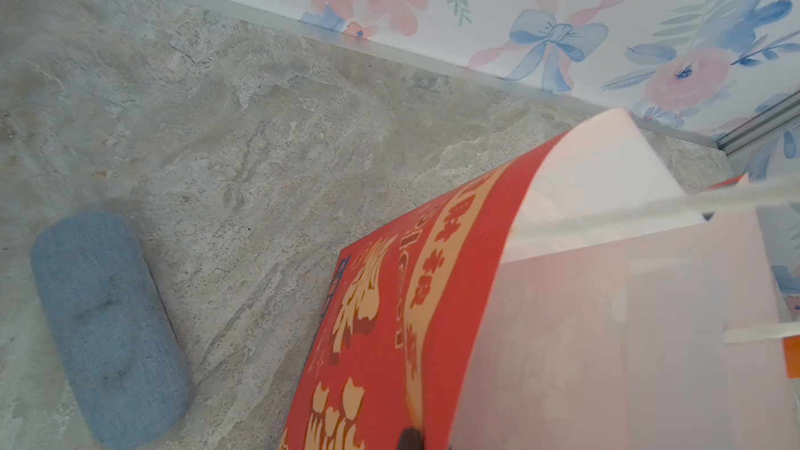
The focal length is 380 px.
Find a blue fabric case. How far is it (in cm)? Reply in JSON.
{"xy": [120, 352], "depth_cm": 25.3}
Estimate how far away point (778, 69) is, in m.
0.636
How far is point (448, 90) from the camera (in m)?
0.512
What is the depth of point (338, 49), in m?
0.464
